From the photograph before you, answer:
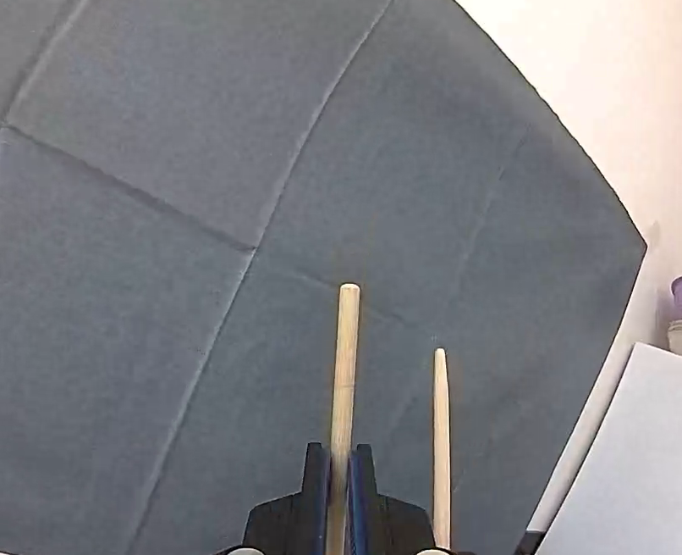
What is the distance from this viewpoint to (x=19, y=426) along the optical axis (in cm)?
30.7

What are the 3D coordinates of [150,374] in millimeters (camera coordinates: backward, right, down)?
(-357, -139, 68)

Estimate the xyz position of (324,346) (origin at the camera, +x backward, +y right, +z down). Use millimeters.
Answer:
(-436, -14, 58)

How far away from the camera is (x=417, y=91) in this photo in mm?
441

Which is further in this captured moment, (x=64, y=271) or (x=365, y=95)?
(x=365, y=95)

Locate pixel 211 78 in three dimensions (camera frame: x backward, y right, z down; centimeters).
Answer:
(-34.5, -9.1, -14.3)

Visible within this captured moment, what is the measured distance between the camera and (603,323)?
0.702 metres

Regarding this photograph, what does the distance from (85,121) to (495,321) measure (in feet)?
1.459

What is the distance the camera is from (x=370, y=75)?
1.355 feet

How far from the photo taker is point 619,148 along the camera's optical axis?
2.116 ft

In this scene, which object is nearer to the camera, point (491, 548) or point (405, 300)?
point (405, 300)

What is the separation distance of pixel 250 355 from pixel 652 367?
66.8 cm

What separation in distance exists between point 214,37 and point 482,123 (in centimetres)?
27.4

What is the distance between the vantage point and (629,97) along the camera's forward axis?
0.645 metres

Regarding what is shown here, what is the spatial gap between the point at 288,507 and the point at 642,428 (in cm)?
79.9

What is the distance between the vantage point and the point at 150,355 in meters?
0.355

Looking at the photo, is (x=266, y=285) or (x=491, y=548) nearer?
(x=266, y=285)

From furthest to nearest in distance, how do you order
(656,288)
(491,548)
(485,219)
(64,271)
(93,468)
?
(656,288), (491,548), (485,219), (93,468), (64,271)

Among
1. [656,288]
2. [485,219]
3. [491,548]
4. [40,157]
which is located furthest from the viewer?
[656,288]

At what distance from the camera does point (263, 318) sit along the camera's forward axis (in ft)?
1.314

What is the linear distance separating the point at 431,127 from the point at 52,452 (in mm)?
413

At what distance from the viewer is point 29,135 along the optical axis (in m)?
0.283

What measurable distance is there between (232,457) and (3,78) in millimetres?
336
